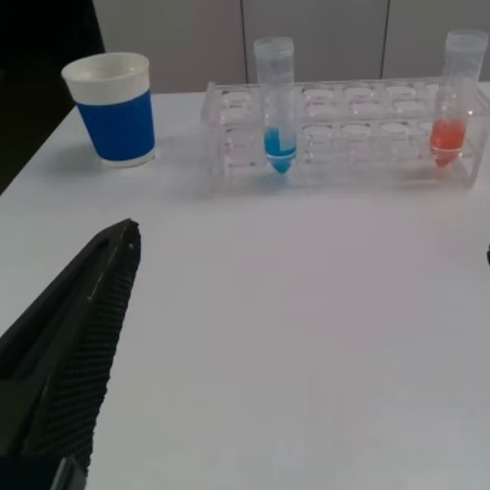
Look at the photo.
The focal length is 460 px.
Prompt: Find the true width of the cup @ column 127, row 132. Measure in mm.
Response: 65 millimeters

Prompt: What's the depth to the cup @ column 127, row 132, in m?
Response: 0.439 meters

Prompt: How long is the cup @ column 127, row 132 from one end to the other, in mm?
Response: 108 millimeters

